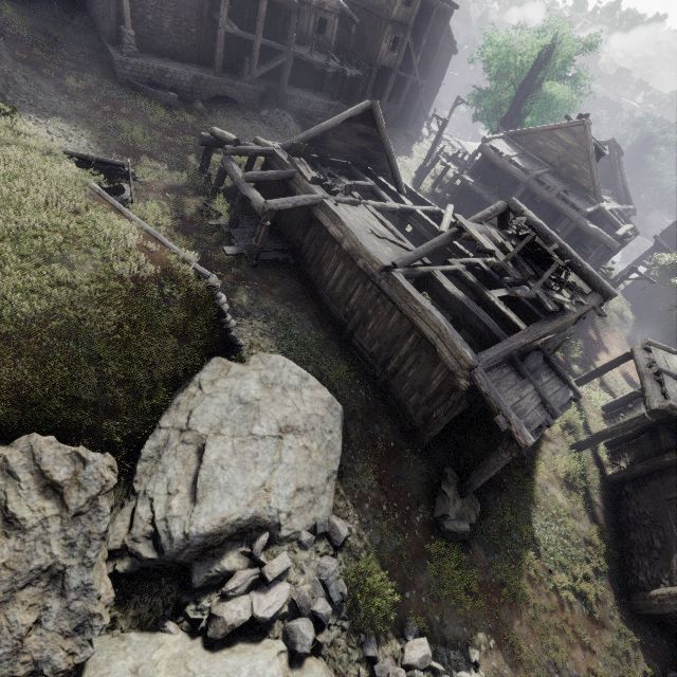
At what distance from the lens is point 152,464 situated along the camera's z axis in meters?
8.03

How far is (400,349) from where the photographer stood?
468 inches

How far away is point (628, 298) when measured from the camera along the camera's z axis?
98.4 ft

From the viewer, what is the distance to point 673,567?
10773 mm

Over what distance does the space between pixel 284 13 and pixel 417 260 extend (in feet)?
74.7

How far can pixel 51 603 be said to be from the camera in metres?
5.32

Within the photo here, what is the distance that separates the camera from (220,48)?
66.8ft

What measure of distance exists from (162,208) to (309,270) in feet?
22.5

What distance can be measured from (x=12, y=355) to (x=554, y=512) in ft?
54.1

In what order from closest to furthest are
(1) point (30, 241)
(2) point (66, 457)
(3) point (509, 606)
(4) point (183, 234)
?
(2) point (66, 457), (1) point (30, 241), (3) point (509, 606), (4) point (183, 234)

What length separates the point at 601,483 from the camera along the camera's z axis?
14.3m

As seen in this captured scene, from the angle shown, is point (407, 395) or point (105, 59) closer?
point (407, 395)

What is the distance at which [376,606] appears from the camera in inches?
331

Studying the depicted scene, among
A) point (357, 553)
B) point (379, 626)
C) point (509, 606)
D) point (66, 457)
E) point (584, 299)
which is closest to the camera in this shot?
point (66, 457)

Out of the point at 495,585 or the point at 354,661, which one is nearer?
the point at 354,661

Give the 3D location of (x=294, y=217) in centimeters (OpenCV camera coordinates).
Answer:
(-201, -553, 1546)

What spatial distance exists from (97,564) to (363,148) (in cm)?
2052

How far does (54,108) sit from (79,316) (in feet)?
50.7

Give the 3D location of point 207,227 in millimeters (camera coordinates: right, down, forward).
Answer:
(-5813, -4919, 15062)

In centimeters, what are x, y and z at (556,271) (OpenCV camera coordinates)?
(746, -229, 1155)

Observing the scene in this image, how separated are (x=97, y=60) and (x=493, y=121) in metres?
33.4

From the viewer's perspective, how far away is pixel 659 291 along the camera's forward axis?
27.5 meters

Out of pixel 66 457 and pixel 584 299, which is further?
pixel 584 299
